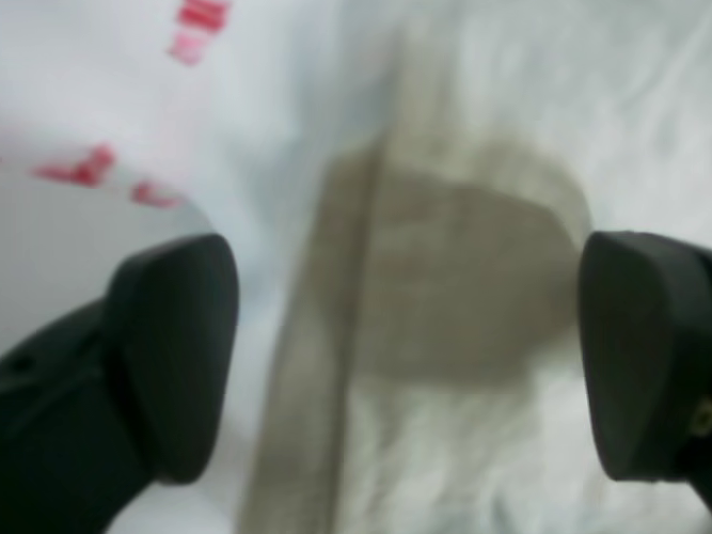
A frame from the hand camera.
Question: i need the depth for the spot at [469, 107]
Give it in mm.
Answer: The distance from the camera to the spot at [469, 107] is 142 mm.

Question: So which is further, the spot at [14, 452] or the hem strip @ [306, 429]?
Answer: Between the spot at [14, 452] and the hem strip @ [306, 429], the more distant from the lens is the hem strip @ [306, 429].

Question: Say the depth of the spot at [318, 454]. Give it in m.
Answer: From the viewpoint of this photo, the spot at [318, 454] is 0.13 m away.

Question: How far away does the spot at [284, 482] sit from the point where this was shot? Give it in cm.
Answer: The depth of the spot at [284, 482] is 13 cm.

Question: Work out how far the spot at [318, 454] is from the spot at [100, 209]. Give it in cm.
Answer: From the spot at [318, 454] to the spot at [100, 209] it is 8 cm.

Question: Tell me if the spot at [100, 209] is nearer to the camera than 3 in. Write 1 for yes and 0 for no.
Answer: 0

